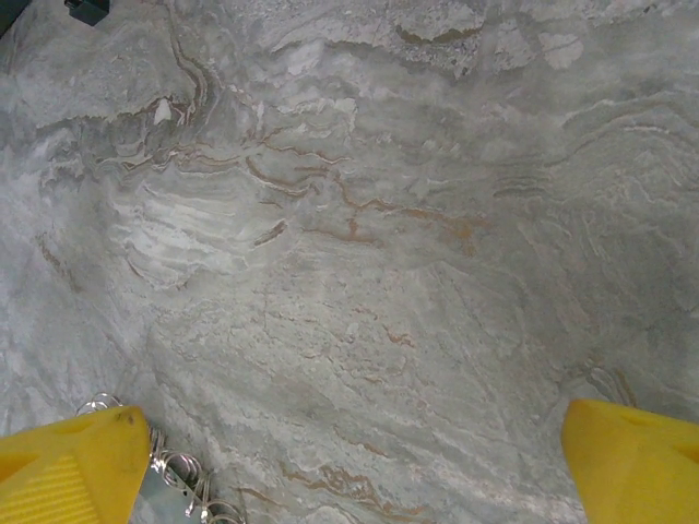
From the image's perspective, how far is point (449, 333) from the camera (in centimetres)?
15.9

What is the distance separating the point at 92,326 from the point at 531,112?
0.337 meters

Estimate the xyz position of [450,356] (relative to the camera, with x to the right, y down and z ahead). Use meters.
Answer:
(0.037, 0.035, 0.158)

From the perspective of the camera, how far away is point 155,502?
0.260 metres

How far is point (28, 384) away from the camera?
39.5 cm

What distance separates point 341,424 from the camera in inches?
7.25

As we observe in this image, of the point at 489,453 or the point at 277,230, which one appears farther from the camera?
the point at 277,230

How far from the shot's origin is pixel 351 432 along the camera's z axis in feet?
0.593

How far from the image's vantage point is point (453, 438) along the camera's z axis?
0.508 ft

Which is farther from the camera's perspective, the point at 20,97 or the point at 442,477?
the point at 20,97

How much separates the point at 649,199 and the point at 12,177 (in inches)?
23.32

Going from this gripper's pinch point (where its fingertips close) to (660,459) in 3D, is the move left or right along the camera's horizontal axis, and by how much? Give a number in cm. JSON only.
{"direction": "right", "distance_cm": 4.8}

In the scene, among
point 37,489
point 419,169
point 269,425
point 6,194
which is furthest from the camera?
point 6,194

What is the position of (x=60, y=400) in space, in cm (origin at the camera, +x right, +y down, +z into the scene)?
(-24.1, 11.4, 35.1)

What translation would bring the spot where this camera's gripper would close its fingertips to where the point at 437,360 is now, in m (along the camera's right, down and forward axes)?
(0.032, 0.002, 0.068)

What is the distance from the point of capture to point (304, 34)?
220mm

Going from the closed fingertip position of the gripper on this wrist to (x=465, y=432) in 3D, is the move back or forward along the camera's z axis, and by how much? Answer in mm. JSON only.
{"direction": "forward", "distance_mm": 59}

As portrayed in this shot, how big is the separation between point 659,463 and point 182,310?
0.808 ft

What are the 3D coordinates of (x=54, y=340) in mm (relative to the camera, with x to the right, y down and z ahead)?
(-261, 68, 371)

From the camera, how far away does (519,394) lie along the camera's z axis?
0.469 ft

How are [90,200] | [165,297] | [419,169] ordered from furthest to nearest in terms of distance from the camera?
[90,200] → [165,297] → [419,169]

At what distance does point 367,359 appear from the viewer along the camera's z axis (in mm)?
179

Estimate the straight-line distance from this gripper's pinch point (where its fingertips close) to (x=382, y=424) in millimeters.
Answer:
85

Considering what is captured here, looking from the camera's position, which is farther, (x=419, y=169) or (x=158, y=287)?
(x=158, y=287)

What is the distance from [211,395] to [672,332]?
0.213 metres

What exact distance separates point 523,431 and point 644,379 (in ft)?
0.132

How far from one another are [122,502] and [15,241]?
484mm
